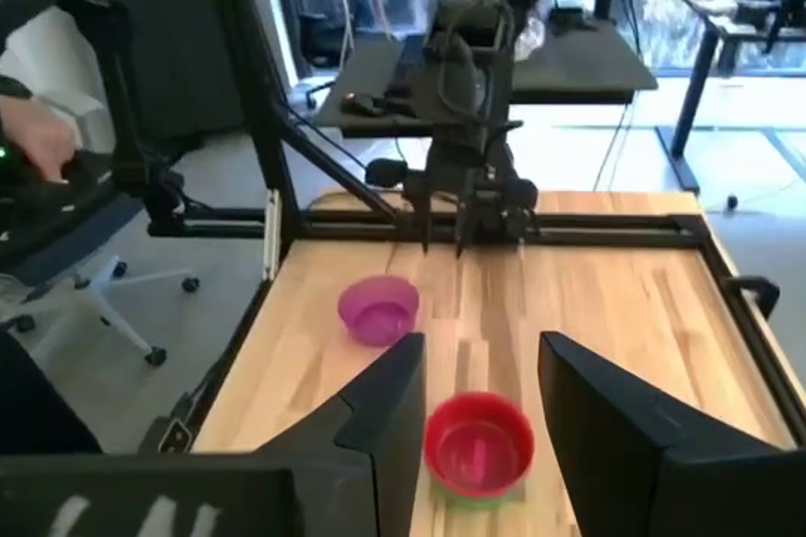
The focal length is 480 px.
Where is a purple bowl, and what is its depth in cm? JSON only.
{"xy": [378, 305], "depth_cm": 76.2}
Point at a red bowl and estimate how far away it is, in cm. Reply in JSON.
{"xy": [478, 445], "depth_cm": 54.8}
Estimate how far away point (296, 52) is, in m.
3.484
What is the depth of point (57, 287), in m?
1.893
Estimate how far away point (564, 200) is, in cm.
95.9
